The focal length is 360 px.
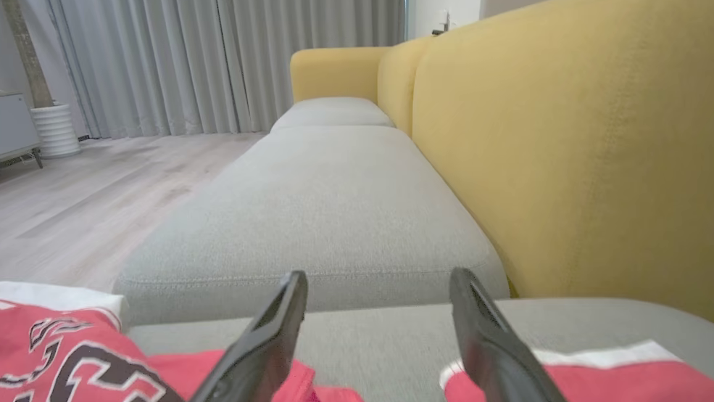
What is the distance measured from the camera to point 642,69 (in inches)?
14.50

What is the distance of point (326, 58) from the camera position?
2.560 meters

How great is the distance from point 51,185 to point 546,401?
266.7 centimetres

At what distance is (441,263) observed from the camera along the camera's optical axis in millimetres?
468

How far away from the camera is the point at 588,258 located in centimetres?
43.4

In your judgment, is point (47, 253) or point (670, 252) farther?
point (47, 253)

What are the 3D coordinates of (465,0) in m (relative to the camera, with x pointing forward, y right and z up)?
(1.702, 0.485, 0.891)

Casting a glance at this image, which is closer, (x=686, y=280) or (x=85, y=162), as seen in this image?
(x=686, y=280)

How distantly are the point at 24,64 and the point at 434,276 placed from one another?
337.4cm

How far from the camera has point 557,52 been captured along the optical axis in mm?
477

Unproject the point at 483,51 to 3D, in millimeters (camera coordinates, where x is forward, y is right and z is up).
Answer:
(740, 250, 292)

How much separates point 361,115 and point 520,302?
148.8cm

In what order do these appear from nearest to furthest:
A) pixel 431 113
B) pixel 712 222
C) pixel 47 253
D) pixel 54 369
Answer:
pixel 54 369 → pixel 712 222 → pixel 431 113 → pixel 47 253

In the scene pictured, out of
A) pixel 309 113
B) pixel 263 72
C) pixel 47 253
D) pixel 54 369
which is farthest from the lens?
pixel 263 72

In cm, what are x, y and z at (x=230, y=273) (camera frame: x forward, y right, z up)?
(46.1, -16.3, -9.4)

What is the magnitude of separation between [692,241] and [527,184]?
209 mm

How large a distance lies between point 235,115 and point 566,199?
3.356m

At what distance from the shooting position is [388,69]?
1983 mm

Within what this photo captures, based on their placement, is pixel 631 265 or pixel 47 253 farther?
pixel 47 253

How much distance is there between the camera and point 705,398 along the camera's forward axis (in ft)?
0.549

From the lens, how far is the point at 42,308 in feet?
0.897

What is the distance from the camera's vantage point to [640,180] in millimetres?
389

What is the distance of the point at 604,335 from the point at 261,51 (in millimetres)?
3439
